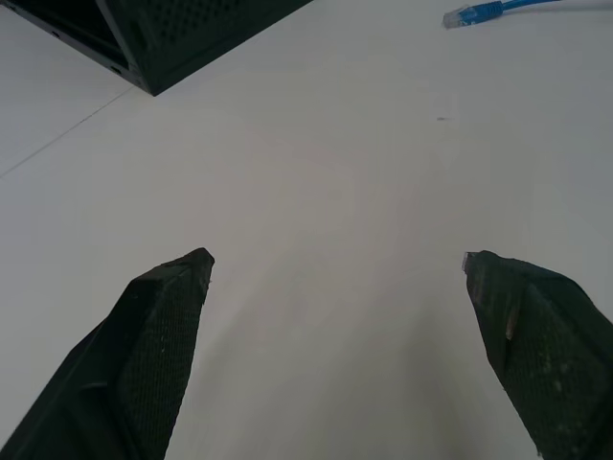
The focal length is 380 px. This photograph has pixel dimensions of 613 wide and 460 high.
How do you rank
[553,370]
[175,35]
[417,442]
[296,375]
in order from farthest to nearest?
[175,35]
[296,375]
[417,442]
[553,370]

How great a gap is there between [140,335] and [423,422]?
7.5 cm

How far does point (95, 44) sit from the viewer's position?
0.318 meters

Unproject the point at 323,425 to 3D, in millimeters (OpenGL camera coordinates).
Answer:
(5, -56, -107)

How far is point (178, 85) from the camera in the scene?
289 millimetres

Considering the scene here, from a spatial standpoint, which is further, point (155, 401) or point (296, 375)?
point (296, 375)

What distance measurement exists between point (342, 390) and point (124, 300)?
7.5 cm

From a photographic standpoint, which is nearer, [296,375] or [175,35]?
[296,375]

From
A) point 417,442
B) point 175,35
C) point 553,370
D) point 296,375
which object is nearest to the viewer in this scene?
point 553,370

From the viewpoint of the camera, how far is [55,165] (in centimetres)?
24.8

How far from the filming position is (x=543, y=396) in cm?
6.8

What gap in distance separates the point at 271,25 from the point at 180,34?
0.086 metres

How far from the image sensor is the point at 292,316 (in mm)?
145

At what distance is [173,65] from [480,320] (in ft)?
0.929

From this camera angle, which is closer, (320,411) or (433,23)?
(320,411)

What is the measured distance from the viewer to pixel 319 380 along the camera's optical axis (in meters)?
0.122

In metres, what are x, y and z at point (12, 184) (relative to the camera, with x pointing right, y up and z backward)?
(-0.191, 0.031, -0.241)

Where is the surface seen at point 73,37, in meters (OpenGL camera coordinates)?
(-0.215, 0.180, -0.341)

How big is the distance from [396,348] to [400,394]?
17mm

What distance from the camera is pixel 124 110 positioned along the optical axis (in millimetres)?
278

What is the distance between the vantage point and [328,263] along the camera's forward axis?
0.530 ft

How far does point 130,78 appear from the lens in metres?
0.295
